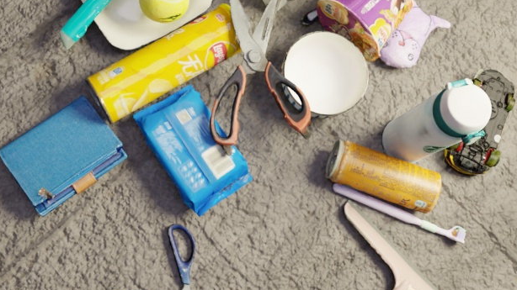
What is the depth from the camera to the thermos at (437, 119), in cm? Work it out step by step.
Edge pixels: (381, 140), (491, 102)
True size across the view ≈ 14.5 cm
Size in pixels = √((491 - 381)² + (140 - 102)²) = 116 px
Focal length ≈ 770 px
Depth = focal length · true size / size in pixels = 770 · 14.5 / 116 = 96.2 cm
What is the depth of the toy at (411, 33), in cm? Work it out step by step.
Edge pixels: (434, 15), (386, 65)
True size across the view ≈ 9.9 cm
Size in pixels = √((434 - 386)² + (65 - 15)²) = 69 px
Depth = focal length · true size / size in pixels = 770 · 9.9 / 69 = 110.5 cm
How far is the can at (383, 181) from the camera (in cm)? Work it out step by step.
Edge pixels: (329, 157), (439, 197)
True size across the view ≈ 15.6 cm
Size in pixels = √((439 - 329)² + (197 - 157)²) = 117 px
Depth = focal length · true size / size in pixels = 770 · 15.6 / 117 = 102.7 cm
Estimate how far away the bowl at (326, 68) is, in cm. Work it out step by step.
Edge pixels: (301, 36), (355, 105)
True size across the view ≈ 11.8 cm
Size in pixels = √((355 - 301)² + (105 - 36)²) = 88 px
Depth = focal length · true size / size in pixels = 770 · 11.8 / 88 = 103.2 cm
